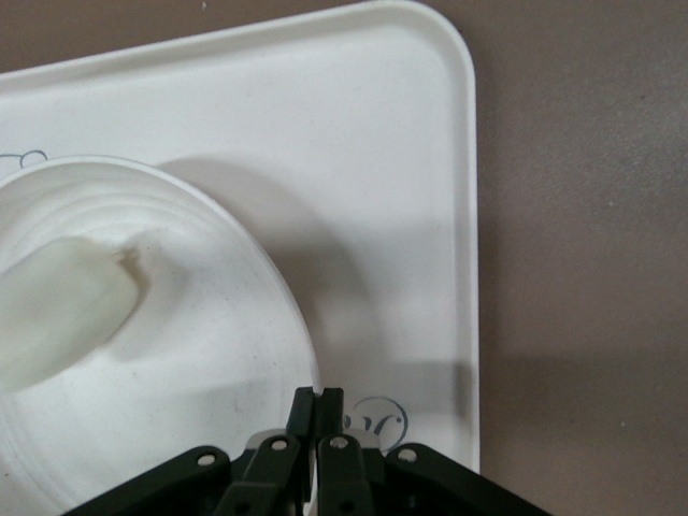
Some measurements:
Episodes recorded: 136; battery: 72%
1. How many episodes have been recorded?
136 episodes have been recorded.
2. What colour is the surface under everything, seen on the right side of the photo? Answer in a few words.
Greyish brown
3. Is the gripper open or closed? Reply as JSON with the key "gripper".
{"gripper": "closed"}
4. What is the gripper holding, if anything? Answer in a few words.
Nothing
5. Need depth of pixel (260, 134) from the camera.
around 17.9 centimeters
